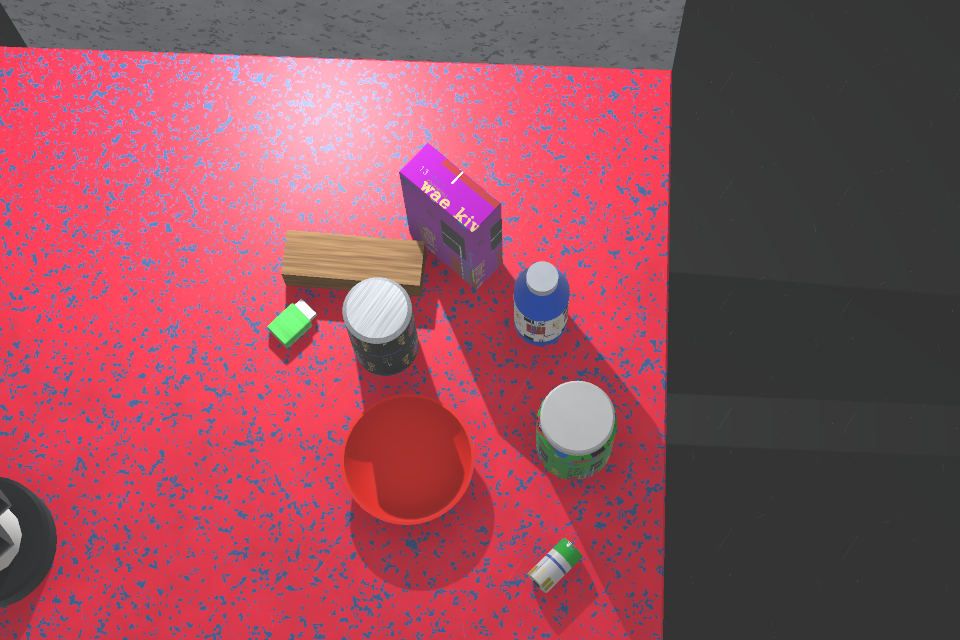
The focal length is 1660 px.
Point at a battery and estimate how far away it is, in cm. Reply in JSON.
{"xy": [555, 565], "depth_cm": 159.1}
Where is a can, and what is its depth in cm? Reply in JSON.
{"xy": [381, 326], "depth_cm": 156.6}
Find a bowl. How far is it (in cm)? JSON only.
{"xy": [407, 459], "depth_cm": 164.7}
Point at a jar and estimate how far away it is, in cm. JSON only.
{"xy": [575, 430], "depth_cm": 154.0}
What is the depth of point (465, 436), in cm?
162.6
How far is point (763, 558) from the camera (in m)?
2.489
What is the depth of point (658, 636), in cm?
159.4
